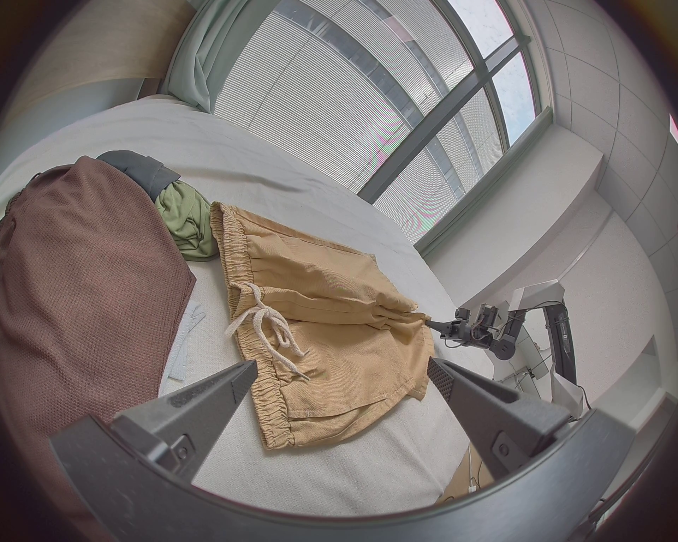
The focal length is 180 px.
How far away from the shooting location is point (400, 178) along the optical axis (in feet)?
4.54

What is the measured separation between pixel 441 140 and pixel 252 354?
1811 millimetres

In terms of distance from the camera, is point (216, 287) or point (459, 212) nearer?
point (216, 287)

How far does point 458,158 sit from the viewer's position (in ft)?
4.41

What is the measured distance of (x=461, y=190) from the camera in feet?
5.38

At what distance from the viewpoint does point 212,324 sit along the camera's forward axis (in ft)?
0.57

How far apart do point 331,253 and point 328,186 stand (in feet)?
2.13

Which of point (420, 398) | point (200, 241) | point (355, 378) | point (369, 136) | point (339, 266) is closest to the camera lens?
point (200, 241)

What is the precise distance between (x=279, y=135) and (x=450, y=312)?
140.6 centimetres

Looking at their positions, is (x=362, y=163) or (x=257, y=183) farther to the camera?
(x=362, y=163)

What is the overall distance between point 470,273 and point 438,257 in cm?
41.8

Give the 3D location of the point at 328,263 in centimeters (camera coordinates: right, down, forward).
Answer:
(-2.2, -1.8, 39.8)

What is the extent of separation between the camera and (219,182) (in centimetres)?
33.1

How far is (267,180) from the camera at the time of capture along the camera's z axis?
18.45 inches

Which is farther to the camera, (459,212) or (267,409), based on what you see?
(459,212)

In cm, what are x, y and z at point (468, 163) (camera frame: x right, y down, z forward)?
(128.0, -106.3, 140.2)

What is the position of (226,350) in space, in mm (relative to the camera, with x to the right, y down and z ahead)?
(-120, 85, 168)

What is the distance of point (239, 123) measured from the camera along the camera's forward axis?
2.563ft

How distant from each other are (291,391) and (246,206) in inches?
13.60

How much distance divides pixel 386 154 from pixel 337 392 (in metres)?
1.57

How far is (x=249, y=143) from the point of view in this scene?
633 mm

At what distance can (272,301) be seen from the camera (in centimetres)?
20.8

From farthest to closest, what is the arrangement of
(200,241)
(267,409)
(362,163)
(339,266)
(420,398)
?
(362,163), (339,266), (420,398), (200,241), (267,409)
